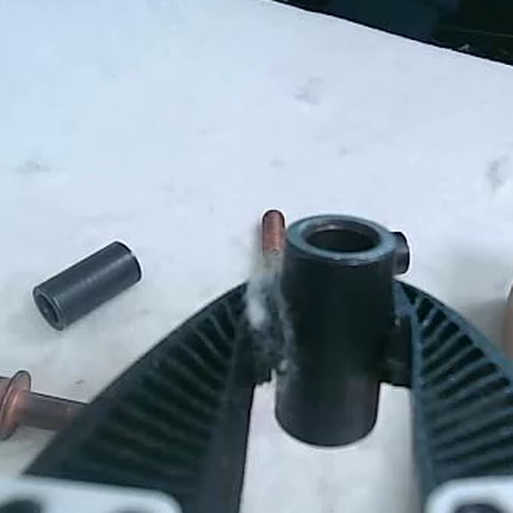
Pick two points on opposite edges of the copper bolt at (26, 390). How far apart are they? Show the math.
Physical size ≈ 1.6 cm
Opposite edges: (23, 372), (32, 425)
Size in pixels = √((32 − 23)² + (425 − 372)²) = 54 px
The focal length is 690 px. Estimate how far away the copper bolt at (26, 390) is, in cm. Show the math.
Depth = focal length × physical size / size in pixels = 690 × 1.6 / 54 = 20.4 cm
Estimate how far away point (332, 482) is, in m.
0.218
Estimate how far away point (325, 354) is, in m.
0.117
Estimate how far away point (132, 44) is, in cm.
42.3
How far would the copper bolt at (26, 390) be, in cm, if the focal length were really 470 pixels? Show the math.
Depth = focal length × physical size / size in pixels = 470 × 1.6 / 54 = 13.9 cm
